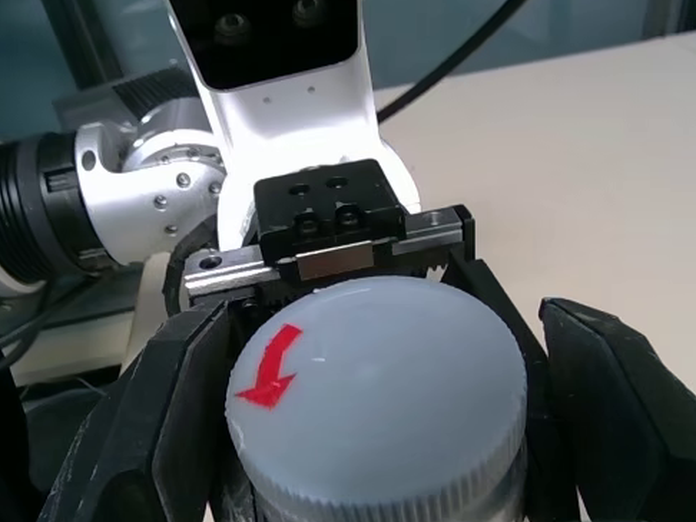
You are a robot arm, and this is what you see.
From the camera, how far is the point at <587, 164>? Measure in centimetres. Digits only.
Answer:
51
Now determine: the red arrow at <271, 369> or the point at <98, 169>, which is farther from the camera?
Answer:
point at <98, 169>
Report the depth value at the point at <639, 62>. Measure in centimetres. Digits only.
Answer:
72
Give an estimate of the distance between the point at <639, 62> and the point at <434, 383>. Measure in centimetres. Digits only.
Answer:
77
